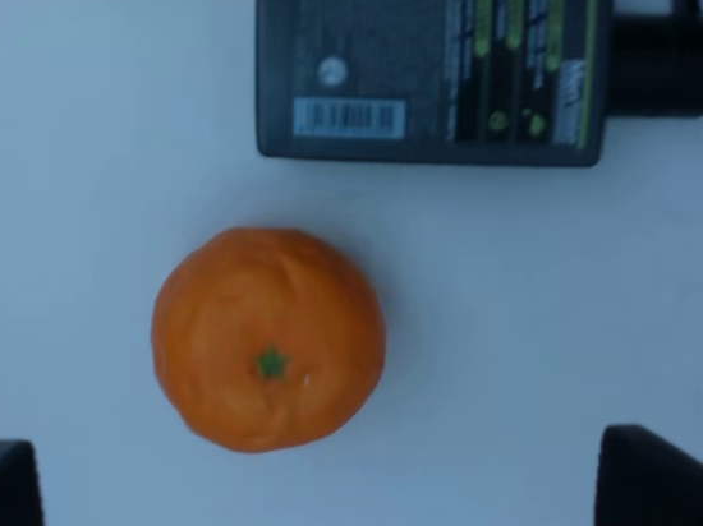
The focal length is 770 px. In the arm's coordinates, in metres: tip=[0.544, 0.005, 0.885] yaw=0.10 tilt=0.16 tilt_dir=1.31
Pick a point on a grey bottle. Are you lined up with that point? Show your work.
Grey bottle: pixel (428, 61)
Where the gripper would land: (286, 289)
Error right in the picture ≈ 0.044 m
Error up in the picture ≈ 0.066 m
Picture right, in the arm's axes = (cos(yaw), sin(yaw)) = (cos(0.10), sin(0.10)) = (0.995, 0.100)
Picture up, in the arm's axes = (-sin(yaw), cos(yaw)) = (-0.100, 0.995)
Move = error right · picture right + error up · picture up = 0.044 · (0.995, 0.100) + 0.066 · (-0.100, 0.995) = (0.037, 0.070) m
New position = tip + move = (0.544, 0.005) + (0.037, 0.070) = (0.581, 0.075) m
Length of the move = √(0.037² + 0.070²) = 0.079 m
Lined up (within 0.02 m)? 0.079 ≥ 0.02, so no
